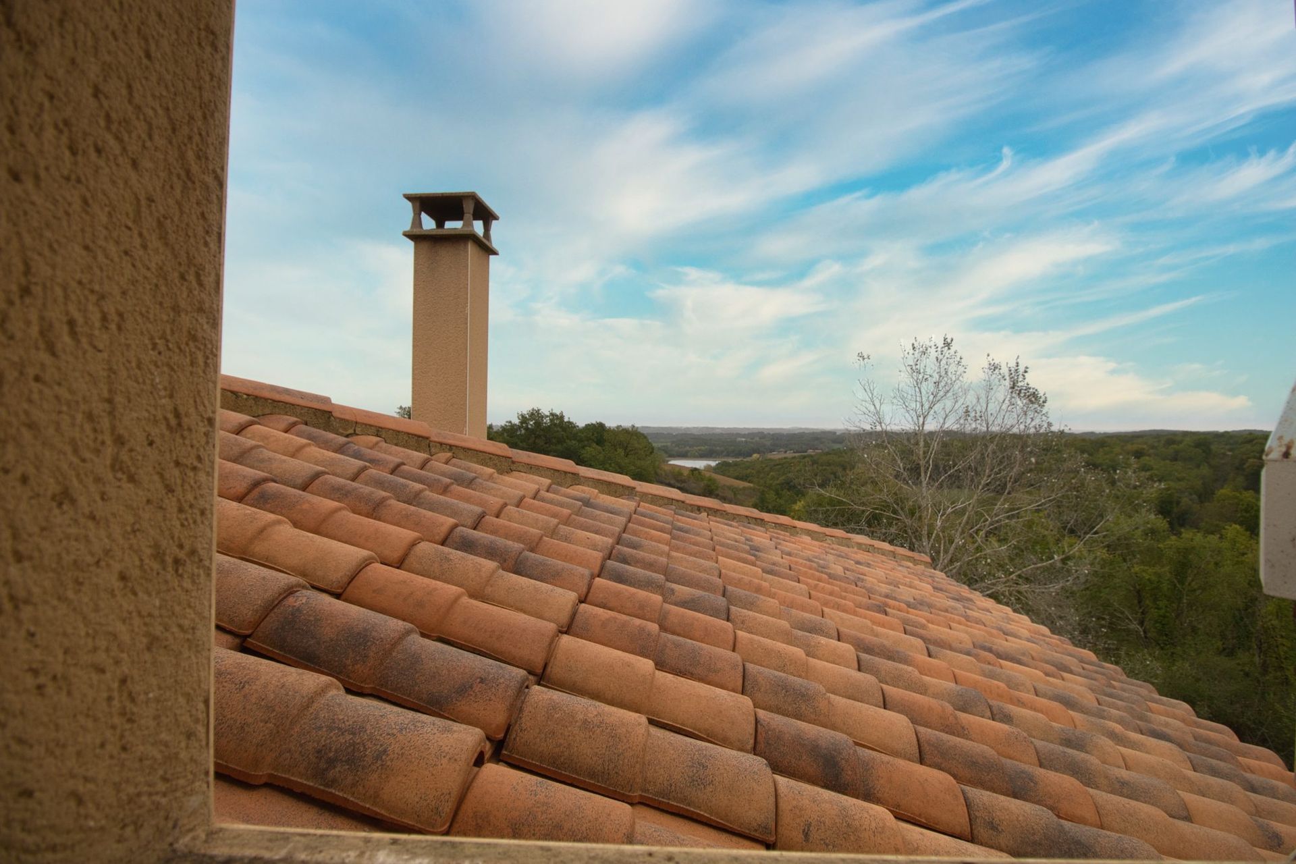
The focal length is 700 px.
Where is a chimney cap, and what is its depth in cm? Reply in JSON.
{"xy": [450, 205], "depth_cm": 461.0}
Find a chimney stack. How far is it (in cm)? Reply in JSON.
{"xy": [451, 311], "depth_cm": 454.3}
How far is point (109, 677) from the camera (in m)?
1.554
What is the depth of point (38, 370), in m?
1.521
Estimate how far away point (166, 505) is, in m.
1.585
